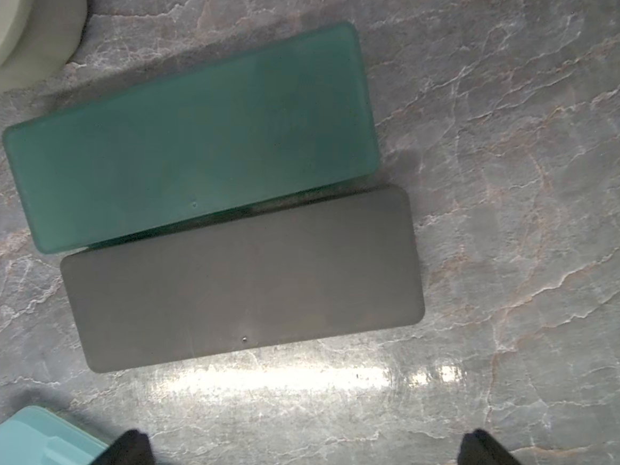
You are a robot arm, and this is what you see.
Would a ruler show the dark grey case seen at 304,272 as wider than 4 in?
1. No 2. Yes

1. No

